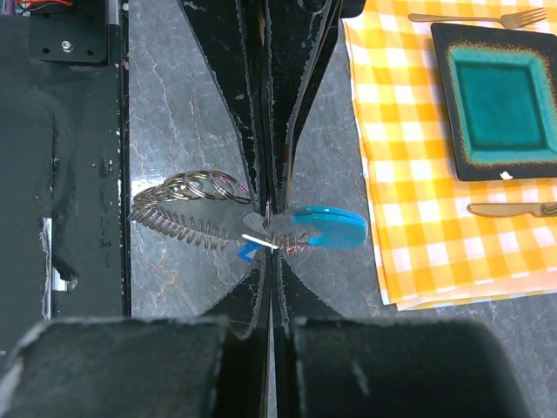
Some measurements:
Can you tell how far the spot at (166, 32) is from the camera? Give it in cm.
It's 37.6 centimeters away.
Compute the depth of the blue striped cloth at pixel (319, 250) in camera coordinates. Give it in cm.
No blue striped cloth in view, so I can't say.
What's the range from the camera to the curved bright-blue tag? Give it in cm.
That's 16.3 centimeters.
